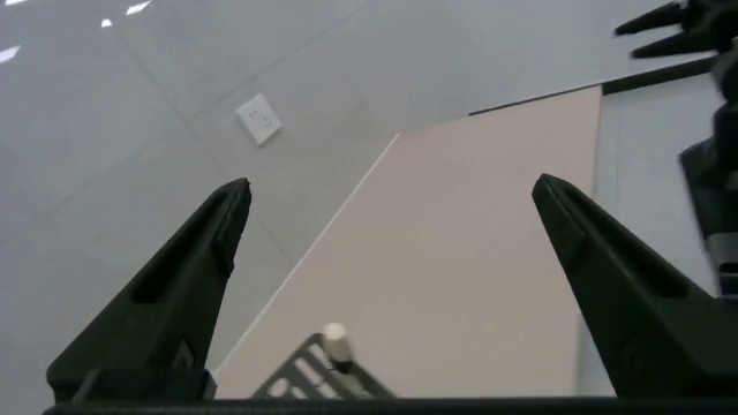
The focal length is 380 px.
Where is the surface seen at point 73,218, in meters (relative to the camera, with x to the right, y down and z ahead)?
(-0.435, 0.004, 0.562)

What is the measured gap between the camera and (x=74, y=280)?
0.554 m

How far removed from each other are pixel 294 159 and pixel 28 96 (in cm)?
50.1

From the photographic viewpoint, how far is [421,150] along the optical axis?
1.172 meters

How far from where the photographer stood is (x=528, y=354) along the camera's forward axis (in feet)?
1.541

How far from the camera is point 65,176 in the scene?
56.0cm

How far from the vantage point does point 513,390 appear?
44.1cm

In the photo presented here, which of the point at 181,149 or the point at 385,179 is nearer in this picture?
the point at 181,149

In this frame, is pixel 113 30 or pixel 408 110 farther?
pixel 408 110

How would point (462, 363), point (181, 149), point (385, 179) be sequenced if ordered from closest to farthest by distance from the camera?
point (462, 363), point (181, 149), point (385, 179)

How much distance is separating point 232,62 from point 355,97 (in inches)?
17.46

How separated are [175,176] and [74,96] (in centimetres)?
18.9

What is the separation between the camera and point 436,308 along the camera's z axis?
0.597 m

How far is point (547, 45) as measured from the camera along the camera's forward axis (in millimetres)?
1953

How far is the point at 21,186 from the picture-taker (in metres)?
0.521

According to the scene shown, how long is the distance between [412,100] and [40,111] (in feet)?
3.899

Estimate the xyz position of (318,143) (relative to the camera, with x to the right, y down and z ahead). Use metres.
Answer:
(-0.125, -0.192, 1.012)

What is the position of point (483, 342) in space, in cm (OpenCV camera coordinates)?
(16.0, 17.3, 51.0)

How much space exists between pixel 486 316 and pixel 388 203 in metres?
0.472

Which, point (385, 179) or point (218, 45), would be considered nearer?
point (218, 45)

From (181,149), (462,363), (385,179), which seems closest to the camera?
(462,363)

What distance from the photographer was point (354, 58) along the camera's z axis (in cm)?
119.8

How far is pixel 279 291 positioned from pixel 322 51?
0.681 metres
